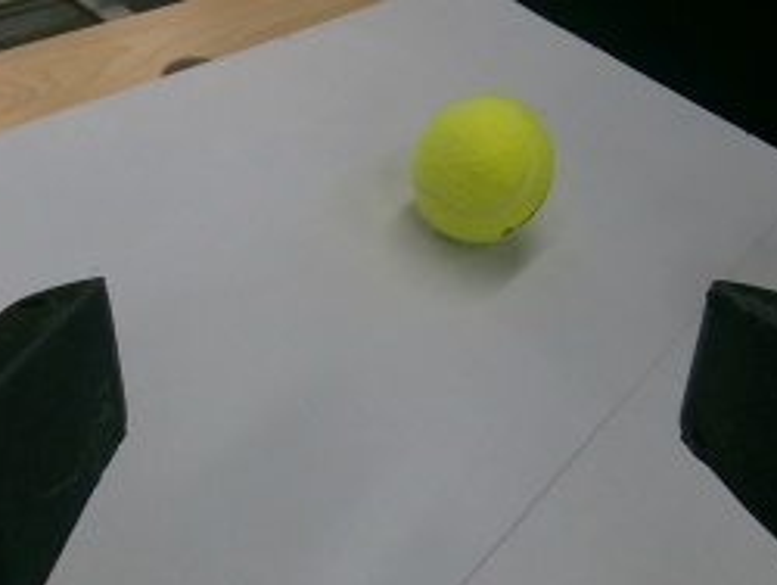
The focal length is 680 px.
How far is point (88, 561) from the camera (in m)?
0.206
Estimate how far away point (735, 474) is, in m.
0.089
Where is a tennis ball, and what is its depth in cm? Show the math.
Pixel: (483, 160)
Opposite edges: (481, 98), (481, 241)
Size in pixels = 241 - 98 = 143 px
Actual size ~ 6.2 cm
Distance = focal length * actual size / size in pixels = 680 * 6.2 / 143 = 29.5 cm
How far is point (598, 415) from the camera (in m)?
0.279
